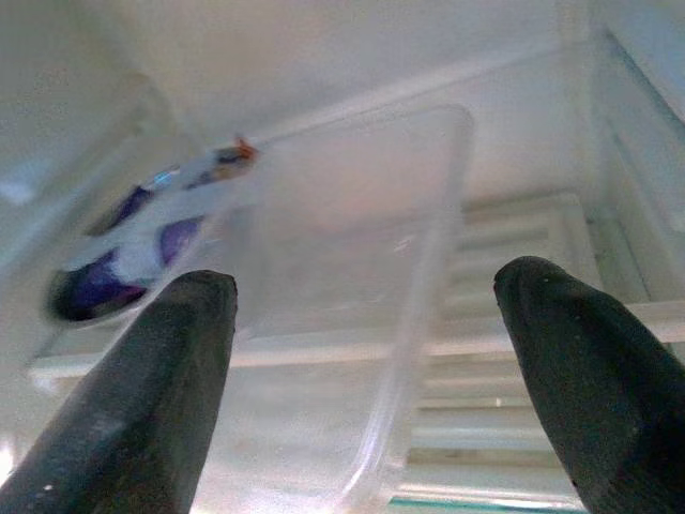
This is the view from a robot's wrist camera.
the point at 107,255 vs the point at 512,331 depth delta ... 17.0 cm
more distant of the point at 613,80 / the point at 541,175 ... the point at 541,175
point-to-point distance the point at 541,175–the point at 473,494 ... 23.9 cm
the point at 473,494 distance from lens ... 24.4 cm
